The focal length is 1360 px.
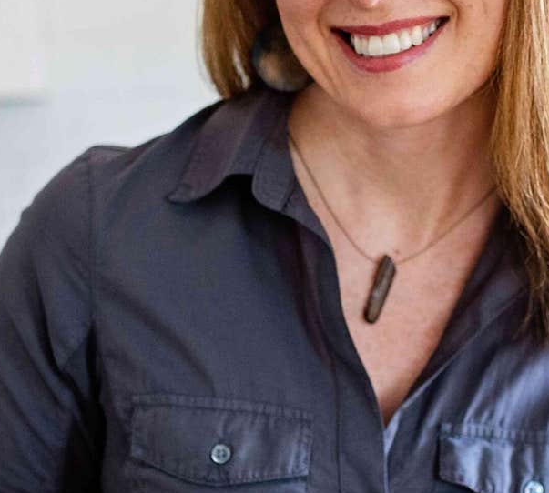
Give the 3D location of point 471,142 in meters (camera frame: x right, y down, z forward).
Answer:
(0.17, -0.09, 1.18)

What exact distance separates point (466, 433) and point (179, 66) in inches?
51.9

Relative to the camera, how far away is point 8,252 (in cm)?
116

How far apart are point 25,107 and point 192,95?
276mm

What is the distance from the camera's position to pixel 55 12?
7.45 feet

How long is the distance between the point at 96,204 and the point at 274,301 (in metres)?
0.17

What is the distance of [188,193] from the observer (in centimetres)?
116

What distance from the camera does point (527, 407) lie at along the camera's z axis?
43.7 inches

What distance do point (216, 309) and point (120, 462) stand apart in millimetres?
152

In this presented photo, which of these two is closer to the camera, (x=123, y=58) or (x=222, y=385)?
(x=222, y=385)

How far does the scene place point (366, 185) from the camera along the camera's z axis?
120cm

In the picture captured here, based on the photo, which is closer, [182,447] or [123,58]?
[182,447]

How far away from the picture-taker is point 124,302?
1.13 m

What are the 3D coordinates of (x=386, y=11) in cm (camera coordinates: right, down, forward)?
(8, -17, 100)

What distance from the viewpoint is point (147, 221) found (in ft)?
3.77

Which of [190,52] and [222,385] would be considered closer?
[222,385]

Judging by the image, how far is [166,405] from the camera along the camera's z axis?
1123 mm

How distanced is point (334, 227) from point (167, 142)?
163 mm

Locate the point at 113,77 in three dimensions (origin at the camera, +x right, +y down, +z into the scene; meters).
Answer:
(-0.27, -0.28, 2.29)

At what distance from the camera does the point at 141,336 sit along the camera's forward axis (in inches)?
44.5

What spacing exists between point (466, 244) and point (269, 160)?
0.62ft
